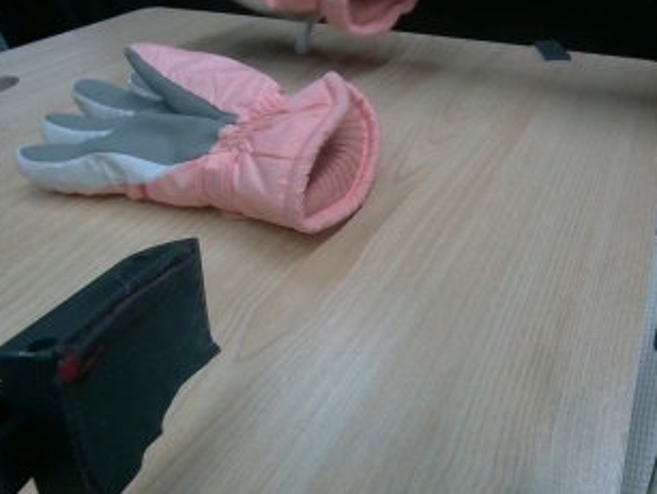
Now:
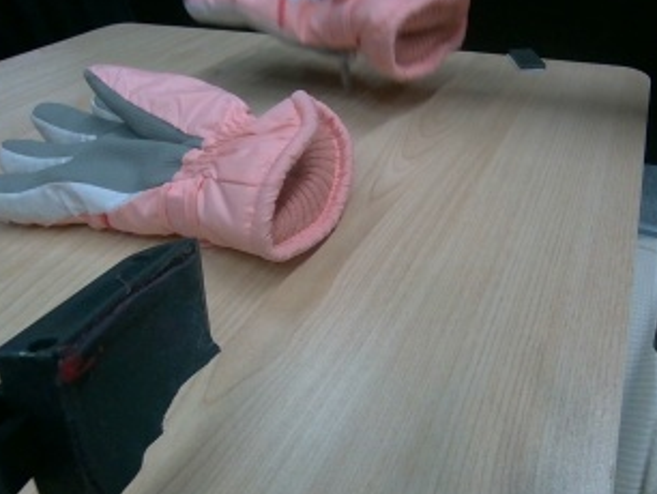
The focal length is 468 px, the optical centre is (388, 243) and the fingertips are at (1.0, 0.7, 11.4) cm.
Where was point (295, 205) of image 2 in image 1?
[325, 180]
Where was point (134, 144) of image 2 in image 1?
[171, 119]
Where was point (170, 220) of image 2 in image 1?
[206, 191]
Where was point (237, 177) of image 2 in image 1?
[271, 151]
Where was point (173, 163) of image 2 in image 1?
[210, 137]
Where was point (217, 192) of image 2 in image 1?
[252, 165]
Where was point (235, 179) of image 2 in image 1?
[269, 153]
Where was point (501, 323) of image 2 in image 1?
[521, 298]
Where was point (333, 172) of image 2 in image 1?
[361, 152]
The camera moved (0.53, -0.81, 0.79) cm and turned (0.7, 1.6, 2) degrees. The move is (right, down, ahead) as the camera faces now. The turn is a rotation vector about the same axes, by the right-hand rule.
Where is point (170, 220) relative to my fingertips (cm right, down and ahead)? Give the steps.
Same point in image 1: (206, 191)
Lens distortion: small
With the camera's turn undone = (206, 191) rotated by (-0.7, -1.6, -2) degrees = (189, 203)
Disparity in x = 189 - 170 = 19 px
Pixels from centre = 189 - 388 = -199 px
Depth = (focal length × move right - pixels from centre × move ahead) / disparity = (468 × 0.53 - (-199) × 0.79) / 19 = (248.04 - (-157.21)) / 19 = 405.25 / 19 = 21.3 cm
Right of the camera = (x - centre x) × depth / focal length = (170 - 388) × 21.3 / 468 = -9.9 cm
Down from the camera = (y - centre y) × depth / focal length = (220 - 243) × 21.3 / 468 = -1.0 cm
Offset = (right, down, depth) - fingertips = (-9.9, -1.0, 21.3) - (1.0, 0.7, 11.4) = (-10.9, -1.7, 9.9) cm
Between the fingers? no
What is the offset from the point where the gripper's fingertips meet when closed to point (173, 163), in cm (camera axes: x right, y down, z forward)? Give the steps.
Same point in image 1: (210, 137)
Lens distortion: small
With the camera's turn undone = (210, 137) rotated by (-0.7, -1.6, -2) degrees = (192, 148)
Disparity in x = 192 - 173 = 19 px
Pixels from centre = 192 - 388 = -196 px
Depth = (focal length × move right - pixels from centre × move ahead) / disparity = (468 × 0.53 - (-196) × 0.79) / 19 = (248.04 - (-154.84)) / 19 = 402.88 / 19 = 21.2 cm
Right of the camera = (x - centre x) × depth / focal length = (173 - 388) × 21.2 / 468 = -9.7 cm
Down from the camera = (y - centre y) × depth / focal length = (163 - 243) × 21.2 / 468 = -3.6 cm
Offset = (right, down, depth) - fingertips = (-9.7, -3.6, 21.2) - (1.0, 0.7, 11.4) = (-10.7, -4.3, 9.8) cm
Between the fingers? no
